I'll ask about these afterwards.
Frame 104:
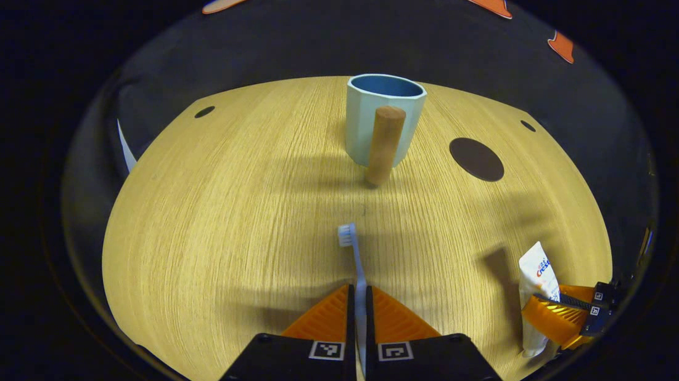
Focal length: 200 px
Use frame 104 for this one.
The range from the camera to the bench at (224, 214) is 17.7 centimetres.
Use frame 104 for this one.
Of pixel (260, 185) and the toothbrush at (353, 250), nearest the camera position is the toothbrush at (353, 250).
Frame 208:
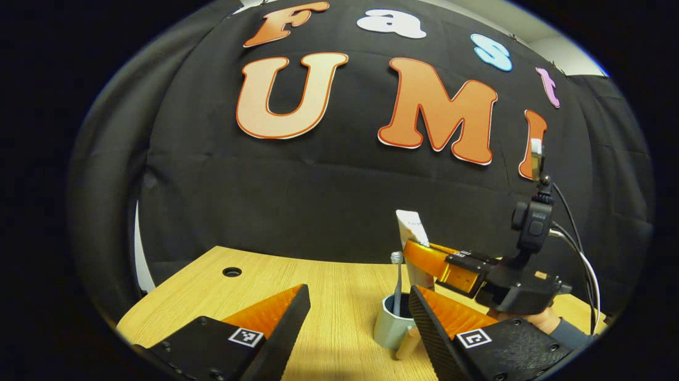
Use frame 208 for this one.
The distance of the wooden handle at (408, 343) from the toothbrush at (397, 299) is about 8.8 centimetres.
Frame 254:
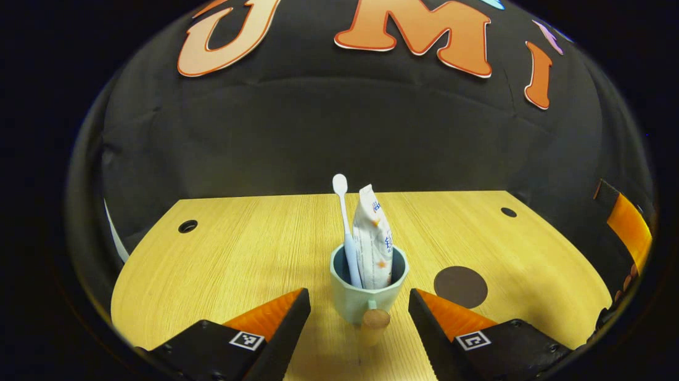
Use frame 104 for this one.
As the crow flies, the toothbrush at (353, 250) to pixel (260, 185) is 12.3 centimetres.
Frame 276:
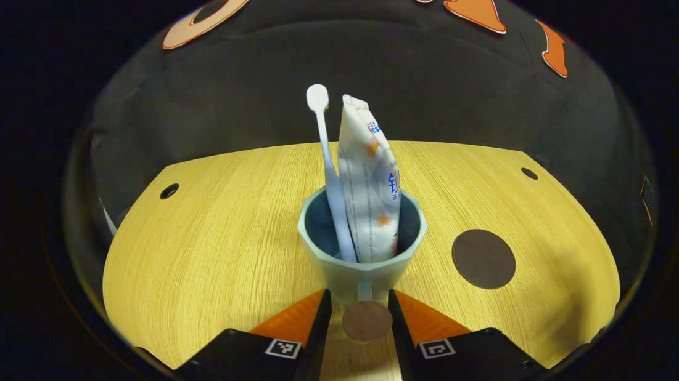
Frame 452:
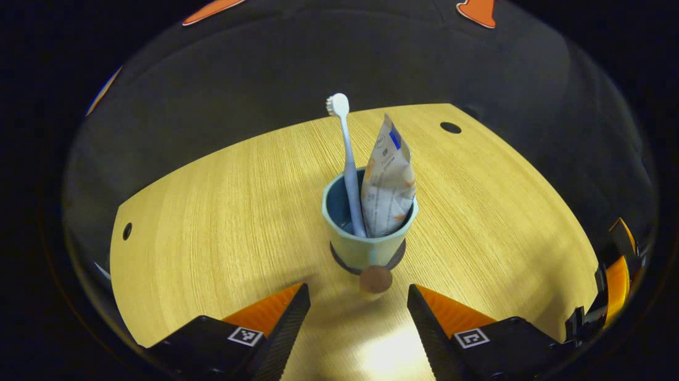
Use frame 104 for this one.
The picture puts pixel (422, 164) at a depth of 21.2 centimetres.
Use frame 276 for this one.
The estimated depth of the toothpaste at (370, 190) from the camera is 11.8 centimetres.
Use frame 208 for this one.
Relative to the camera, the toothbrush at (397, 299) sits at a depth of 25.2 centimetres.
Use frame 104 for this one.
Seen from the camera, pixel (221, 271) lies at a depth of 13.9 centimetres.
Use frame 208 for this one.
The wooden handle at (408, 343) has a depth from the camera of 17.2 centimetres.
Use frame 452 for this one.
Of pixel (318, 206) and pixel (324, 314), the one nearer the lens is pixel (324, 314).
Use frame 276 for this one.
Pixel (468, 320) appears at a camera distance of 11.8 centimetres.
